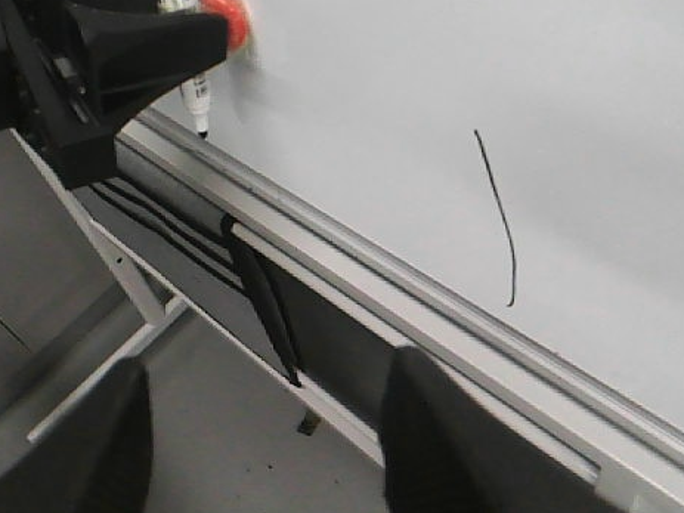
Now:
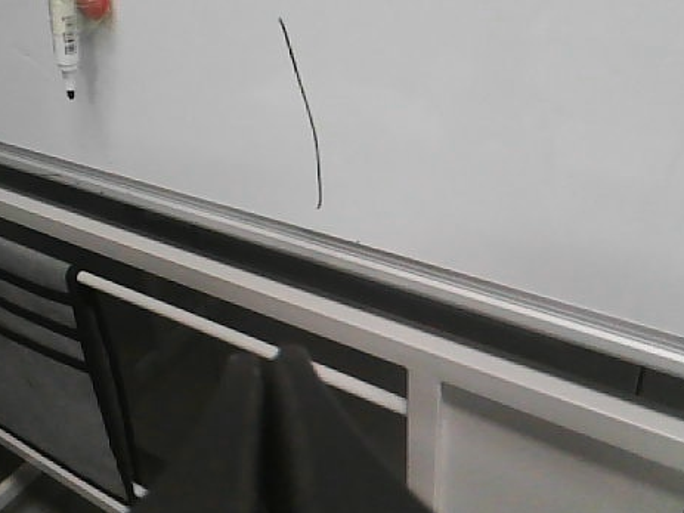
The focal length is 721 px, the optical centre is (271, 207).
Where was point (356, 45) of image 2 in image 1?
[588, 190]
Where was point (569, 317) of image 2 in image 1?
out of view
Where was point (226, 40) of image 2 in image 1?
[399, 117]
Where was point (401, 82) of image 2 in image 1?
[650, 249]
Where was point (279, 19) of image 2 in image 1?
[475, 132]
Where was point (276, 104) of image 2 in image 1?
[463, 200]
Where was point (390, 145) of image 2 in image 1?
[620, 297]
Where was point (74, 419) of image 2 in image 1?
[239, 316]
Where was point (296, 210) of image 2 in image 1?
[479, 295]
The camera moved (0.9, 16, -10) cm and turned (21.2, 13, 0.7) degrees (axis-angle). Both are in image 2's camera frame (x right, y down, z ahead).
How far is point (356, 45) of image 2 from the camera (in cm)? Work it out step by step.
In image 1: (588, 190)
Lens distortion: small
With the camera's turn undone = (588, 190) rotated by (-21.2, -13, -0.7) degrees = (420, 457)
Shift in y = 457 - 45 = 412 px
Pixels from centre = 457 - 207 = 250 px
Depth = (focal length * move down - pixels from centre * move ahead) / shift = (721 * 16 - 250 * (-10)) / 412 = (11536 - (-2500)) / 412 = 14036 / 412 = 34.1 cm
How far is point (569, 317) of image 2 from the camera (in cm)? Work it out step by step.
In image 1: out of view, so can't triangulate
Depth: about 34.5 cm
